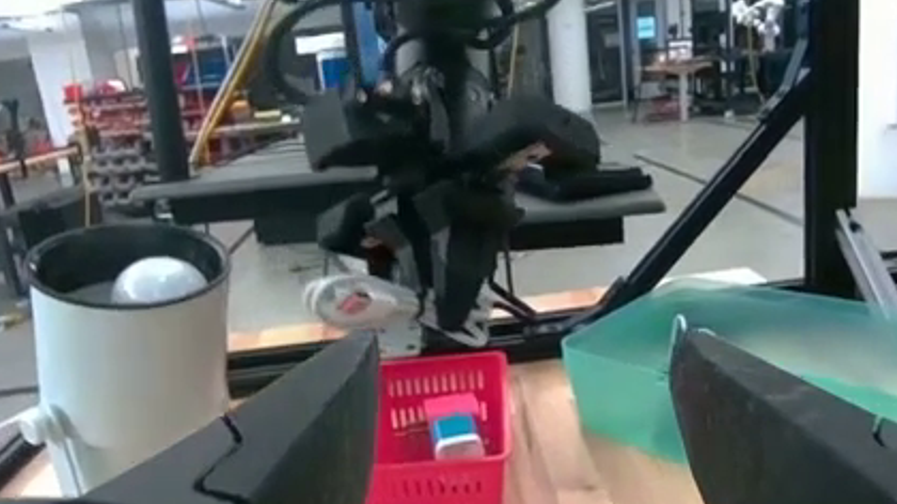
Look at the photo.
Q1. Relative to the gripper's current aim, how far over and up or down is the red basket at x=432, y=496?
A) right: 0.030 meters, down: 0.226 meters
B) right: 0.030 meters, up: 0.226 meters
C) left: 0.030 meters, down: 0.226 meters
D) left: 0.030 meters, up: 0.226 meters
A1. C) left: 0.030 meters, down: 0.226 meters

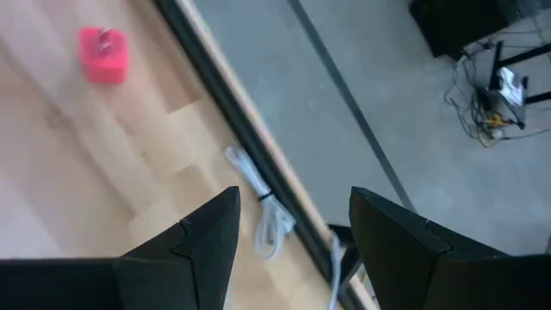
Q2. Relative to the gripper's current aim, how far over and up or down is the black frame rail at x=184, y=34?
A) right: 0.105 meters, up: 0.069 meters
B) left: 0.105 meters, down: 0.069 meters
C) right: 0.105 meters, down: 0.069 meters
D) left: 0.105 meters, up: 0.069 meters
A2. D) left: 0.105 meters, up: 0.069 meters

